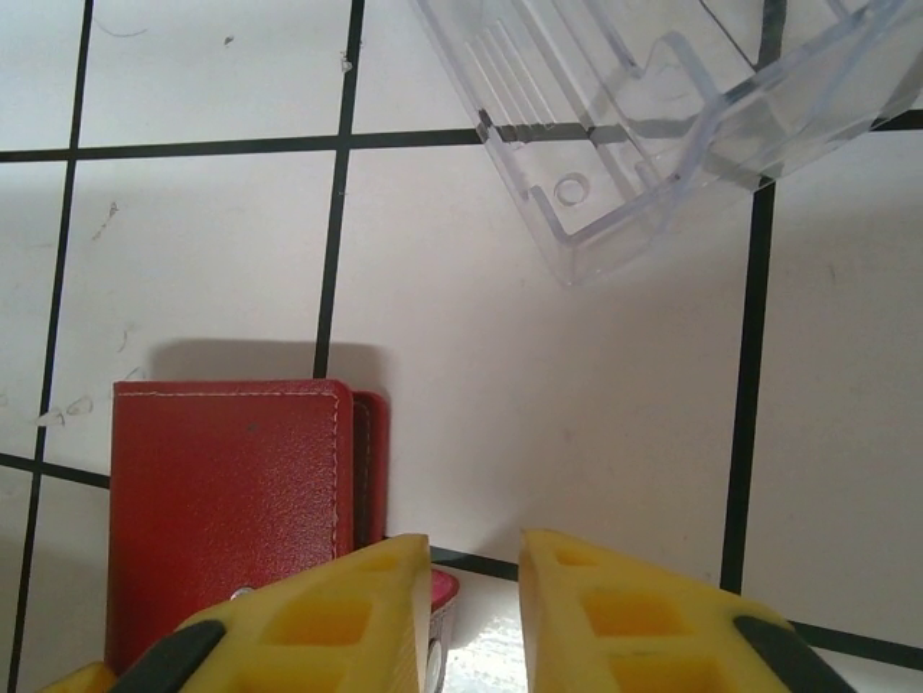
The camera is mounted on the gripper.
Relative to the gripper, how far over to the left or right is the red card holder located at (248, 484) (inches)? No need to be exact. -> Best guess: 2 in left.
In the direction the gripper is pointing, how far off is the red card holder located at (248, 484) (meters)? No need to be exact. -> 0.04 m.
